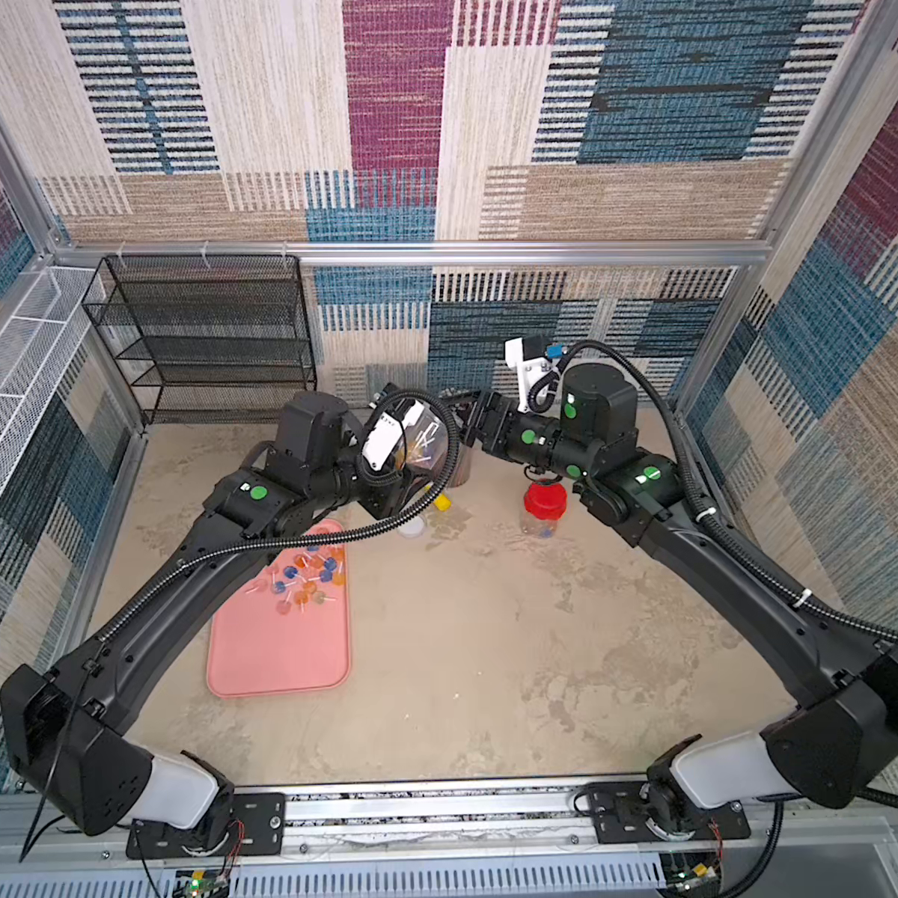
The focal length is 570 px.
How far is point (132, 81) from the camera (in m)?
0.767
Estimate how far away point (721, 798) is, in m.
0.601
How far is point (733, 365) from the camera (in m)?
1.098
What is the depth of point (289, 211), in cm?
92.3
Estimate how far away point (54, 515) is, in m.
0.968
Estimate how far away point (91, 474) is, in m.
1.093
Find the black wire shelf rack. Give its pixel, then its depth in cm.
(185, 333), 110.6 cm
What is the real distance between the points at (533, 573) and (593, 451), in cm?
49.6
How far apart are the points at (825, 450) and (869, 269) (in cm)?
26.3
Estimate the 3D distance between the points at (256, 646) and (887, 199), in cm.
109.6
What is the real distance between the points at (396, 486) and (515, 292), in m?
0.598
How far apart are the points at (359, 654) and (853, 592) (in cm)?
73.1
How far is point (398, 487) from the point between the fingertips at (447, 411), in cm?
13.6
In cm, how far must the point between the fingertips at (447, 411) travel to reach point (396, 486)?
13.8
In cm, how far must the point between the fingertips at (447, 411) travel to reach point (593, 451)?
21.7
